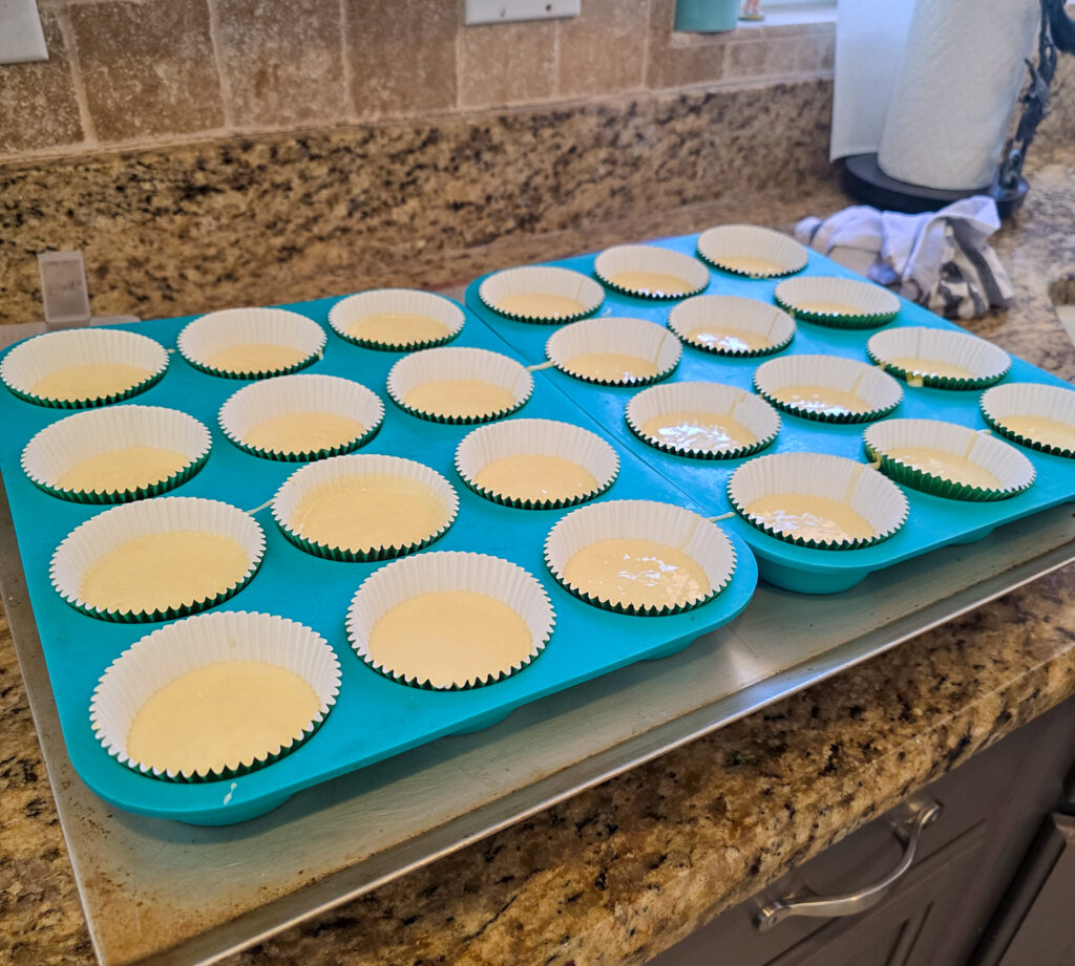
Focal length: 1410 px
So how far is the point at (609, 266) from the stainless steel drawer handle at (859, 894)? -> 15.5 inches
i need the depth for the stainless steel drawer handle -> 24.6 inches
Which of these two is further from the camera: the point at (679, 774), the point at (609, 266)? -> the point at (609, 266)
